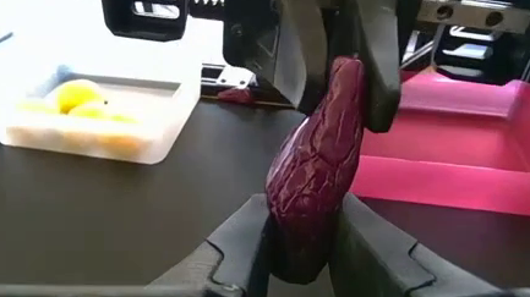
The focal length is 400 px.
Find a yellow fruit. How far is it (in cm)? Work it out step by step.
Pixel: (77, 93)
Opposite edges: (57, 100), (98, 87)
Apparent size = √((98 − 57)² + (100 − 87)²) = 43 px
True size ≈ 5.4 cm
Depth = focal length × true size / apparent size = 400 × 5.4 / 43 = 50.2 cm
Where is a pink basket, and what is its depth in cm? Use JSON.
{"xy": [476, 152], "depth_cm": 50.6}
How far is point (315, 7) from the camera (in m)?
0.127
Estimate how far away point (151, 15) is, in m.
0.184
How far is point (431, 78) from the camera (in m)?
0.545
